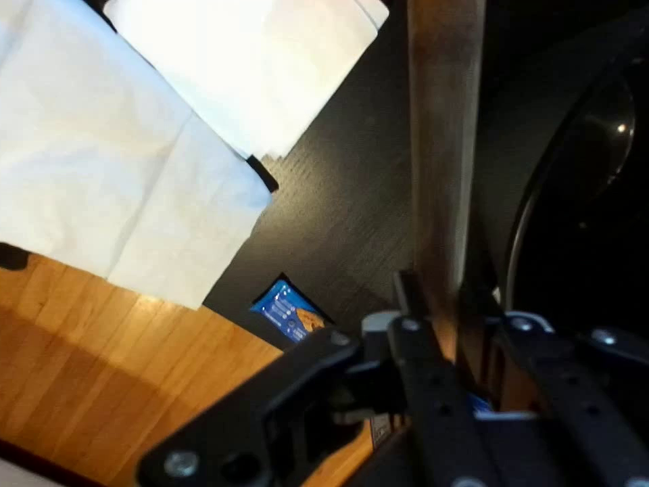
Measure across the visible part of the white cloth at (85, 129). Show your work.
True size ~ 21.8 cm
Edge pixels: (46, 255), (116, 34)
Size in the image = sqrt((116 - 46)**2 + (255 - 34)**2) = 232 px
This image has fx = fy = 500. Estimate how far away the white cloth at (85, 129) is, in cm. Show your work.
Distance = focal length * true size / size in the image = 500 * 21.8 / 232 = 47.0 cm
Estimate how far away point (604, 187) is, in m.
0.50
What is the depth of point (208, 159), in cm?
43.5
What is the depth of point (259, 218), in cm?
49.2
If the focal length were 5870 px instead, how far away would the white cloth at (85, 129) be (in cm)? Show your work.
Distance = focal length * true size / size in the image = 5870 * 21.8 / 232 = 551.6 cm
